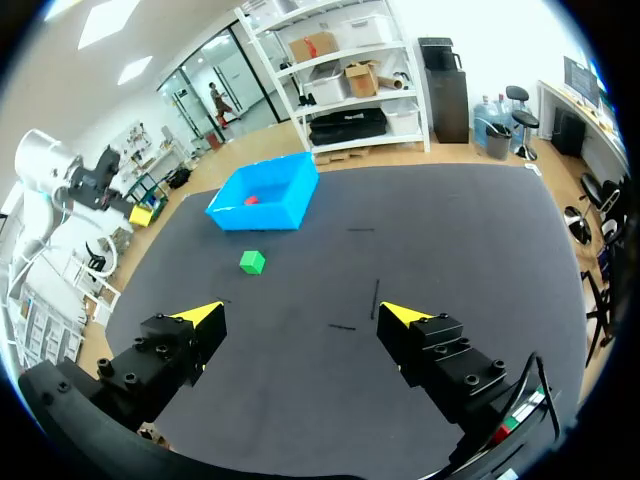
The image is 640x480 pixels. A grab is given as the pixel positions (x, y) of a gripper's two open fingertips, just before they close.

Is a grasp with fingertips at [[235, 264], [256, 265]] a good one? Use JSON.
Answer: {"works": false, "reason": "finger_hits_object"}

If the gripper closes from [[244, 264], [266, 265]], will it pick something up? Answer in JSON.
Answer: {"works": true}

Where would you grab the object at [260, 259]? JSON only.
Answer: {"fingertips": [[246, 282], [263, 248]]}

